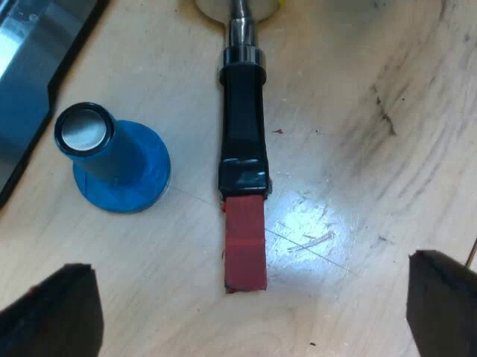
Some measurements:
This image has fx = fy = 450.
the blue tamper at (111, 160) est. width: 0.048 m
